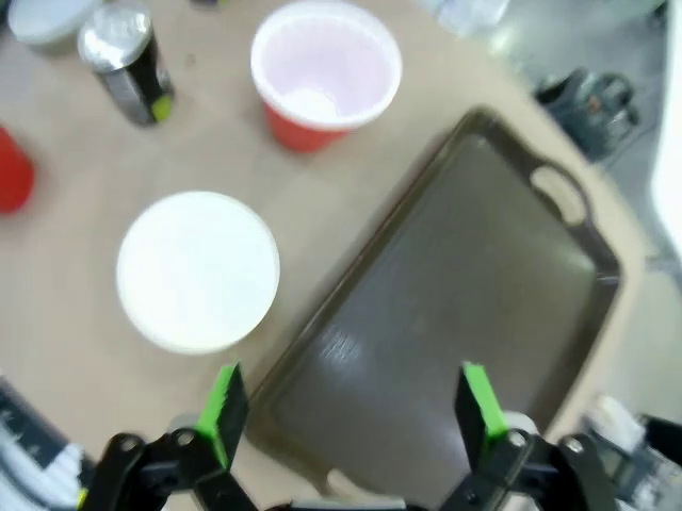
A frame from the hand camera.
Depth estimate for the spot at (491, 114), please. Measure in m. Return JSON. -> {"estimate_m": 0.341}
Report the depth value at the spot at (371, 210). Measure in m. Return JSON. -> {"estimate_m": 0.335}
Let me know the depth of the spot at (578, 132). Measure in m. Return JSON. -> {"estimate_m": 1.262}
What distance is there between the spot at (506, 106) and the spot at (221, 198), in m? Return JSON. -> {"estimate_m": 0.314}
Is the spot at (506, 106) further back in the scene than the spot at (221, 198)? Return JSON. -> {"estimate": true}
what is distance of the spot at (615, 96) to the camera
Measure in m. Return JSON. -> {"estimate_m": 1.296}
